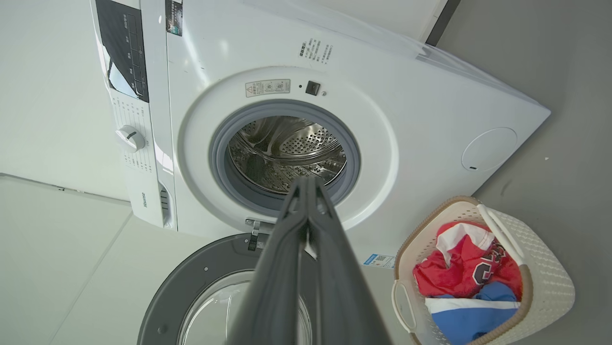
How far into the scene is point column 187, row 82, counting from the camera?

398mm.

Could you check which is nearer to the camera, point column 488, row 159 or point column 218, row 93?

Point column 218, row 93.

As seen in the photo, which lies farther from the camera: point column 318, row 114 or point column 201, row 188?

Point column 201, row 188.

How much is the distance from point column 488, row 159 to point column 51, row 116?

1753mm.

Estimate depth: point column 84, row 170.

1326mm.

